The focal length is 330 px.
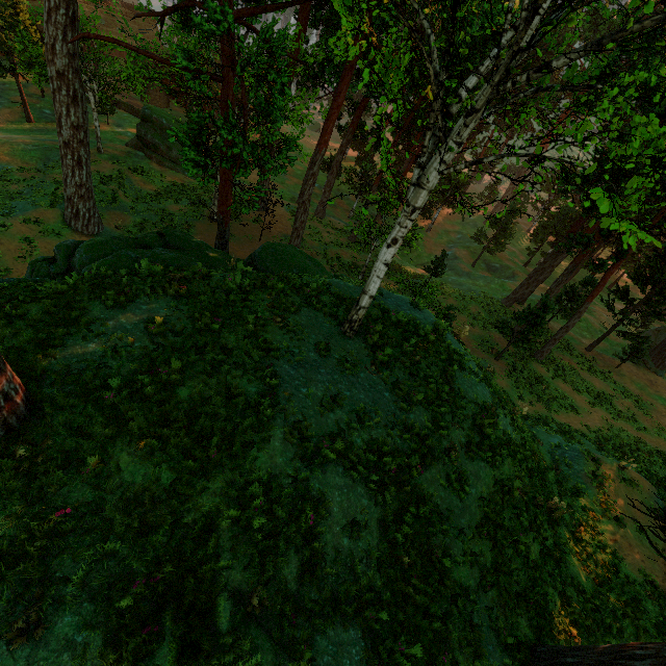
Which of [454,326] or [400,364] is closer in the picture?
[400,364]

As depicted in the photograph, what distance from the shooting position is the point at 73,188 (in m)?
19.7

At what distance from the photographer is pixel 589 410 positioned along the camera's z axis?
987 inches

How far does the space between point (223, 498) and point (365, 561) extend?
12.0 ft

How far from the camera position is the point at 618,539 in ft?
46.4

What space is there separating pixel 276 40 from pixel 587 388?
31442mm

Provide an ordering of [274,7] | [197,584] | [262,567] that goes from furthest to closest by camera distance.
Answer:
[274,7] > [262,567] > [197,584]

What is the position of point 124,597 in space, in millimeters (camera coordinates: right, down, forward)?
(-3023, 3837, 4824)

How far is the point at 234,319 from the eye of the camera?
925cm

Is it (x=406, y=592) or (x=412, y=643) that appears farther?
(x=406, y=592)

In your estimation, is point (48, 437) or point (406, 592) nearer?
point (48, 437)

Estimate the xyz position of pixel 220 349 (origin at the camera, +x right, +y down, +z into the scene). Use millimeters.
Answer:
(-2856, 408, 8422)

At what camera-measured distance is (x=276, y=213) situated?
33969mm

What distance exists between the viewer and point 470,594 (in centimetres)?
867

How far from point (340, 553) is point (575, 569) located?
10.7 metres

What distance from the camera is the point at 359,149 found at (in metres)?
55.8

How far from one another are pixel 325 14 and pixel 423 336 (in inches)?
1147

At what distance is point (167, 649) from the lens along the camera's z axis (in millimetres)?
4883

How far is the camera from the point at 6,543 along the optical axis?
4.77m

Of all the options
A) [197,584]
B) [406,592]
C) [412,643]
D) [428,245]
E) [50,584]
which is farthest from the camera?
[428,245]

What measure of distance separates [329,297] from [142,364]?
6.39 metres

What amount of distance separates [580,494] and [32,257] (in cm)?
3108

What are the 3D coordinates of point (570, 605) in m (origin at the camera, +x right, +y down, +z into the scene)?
(7.63, 8.73, 10.68)
